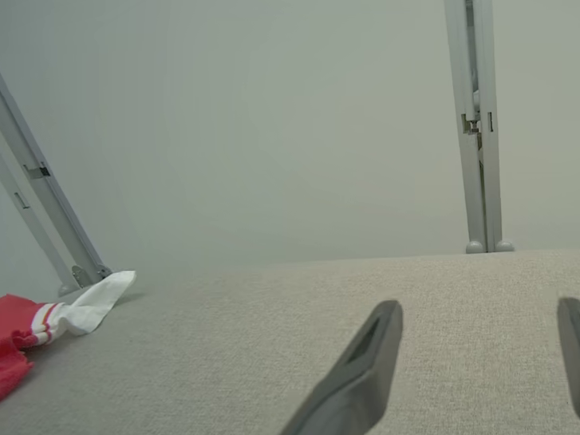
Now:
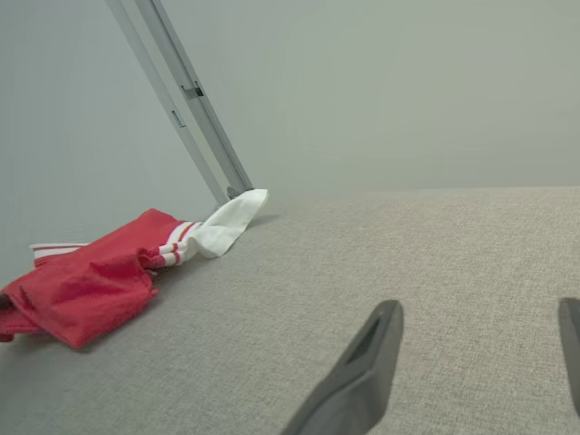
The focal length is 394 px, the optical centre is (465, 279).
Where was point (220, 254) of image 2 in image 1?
[90, 330]
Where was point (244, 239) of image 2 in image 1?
[112, 316]
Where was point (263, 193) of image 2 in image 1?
[131, 274]
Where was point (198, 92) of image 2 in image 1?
[43, 172]
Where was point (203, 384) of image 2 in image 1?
[93, 430]
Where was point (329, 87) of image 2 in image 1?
[192, 171]
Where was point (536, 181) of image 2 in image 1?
[391, 250]
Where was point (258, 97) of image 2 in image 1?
[114, 179]
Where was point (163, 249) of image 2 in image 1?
[35, 329]
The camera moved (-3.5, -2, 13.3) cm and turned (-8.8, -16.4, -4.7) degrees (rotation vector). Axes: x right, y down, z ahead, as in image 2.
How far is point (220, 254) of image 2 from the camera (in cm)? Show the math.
Same point in image 1: (90, 330)
Lens distortion: too large to triangulate
Depth ≈ 38.6 cm
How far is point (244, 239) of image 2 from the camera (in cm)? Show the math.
Same point in image 1: (112, 316)
Lens distortion: too large to triangulate
Depth ≈ 41.4 cm
